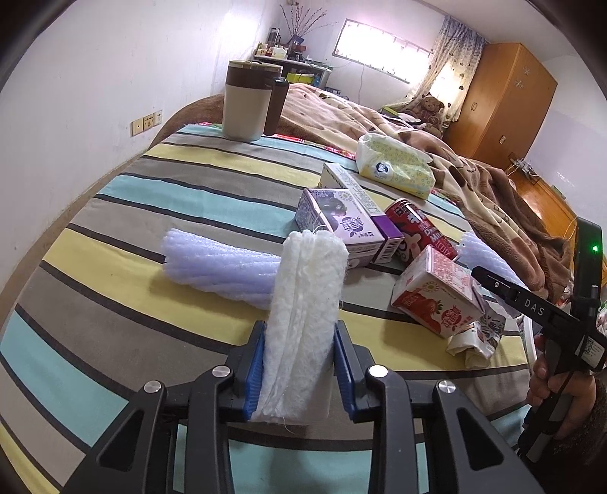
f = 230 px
Of the point at (192, 244) and the point at (466, 182), the one farther from the camera is the point at (466, 182).
The red strawberry carton at (436, 292) appears at a camera distance of 6.1 in.
In the real scene, the point at (192, 244) and the red strawberry carton at (436, 292) are separated by 7.0 in, point to point.
The Euclidean distance from the point at (308, 125) to the point at (356, 195) measures 18.1 in.
In this image, the depth of the point at (477, 122) is roughly 53.2 in.
From where the picture was taken, the point at (384, 452) is about 1.7 in away.
The image puts the point at (317, 436) at a depth of 4.3 in.
